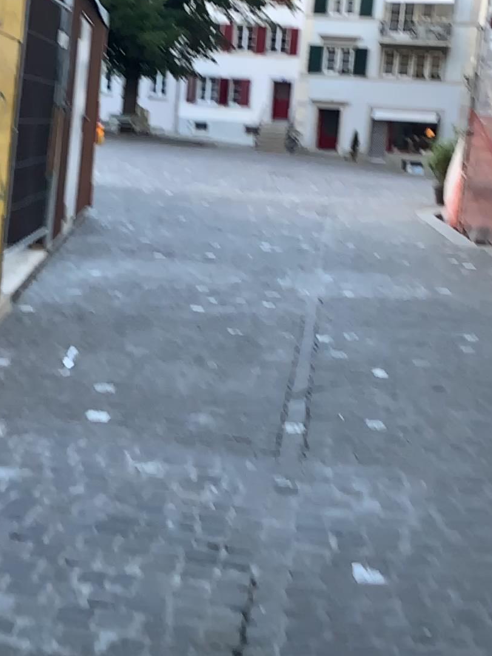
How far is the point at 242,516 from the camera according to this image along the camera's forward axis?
325 cm

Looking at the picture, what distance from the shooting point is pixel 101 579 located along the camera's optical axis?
279 cm

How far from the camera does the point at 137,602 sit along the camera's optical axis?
2685 millimetres

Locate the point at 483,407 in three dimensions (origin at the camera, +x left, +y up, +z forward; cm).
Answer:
(-107, -35, 446)

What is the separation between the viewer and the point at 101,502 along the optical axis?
3.36 meters

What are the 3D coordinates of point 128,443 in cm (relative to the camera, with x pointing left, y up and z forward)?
(49, -48, 412)

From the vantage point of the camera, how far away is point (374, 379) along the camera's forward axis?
489 centimetres

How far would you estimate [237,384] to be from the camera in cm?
500

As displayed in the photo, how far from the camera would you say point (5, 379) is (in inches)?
186

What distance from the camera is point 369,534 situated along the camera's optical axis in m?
3.13

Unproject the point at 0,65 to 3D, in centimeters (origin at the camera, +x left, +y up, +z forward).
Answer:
(120, 127, 461)

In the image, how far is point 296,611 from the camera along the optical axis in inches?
105
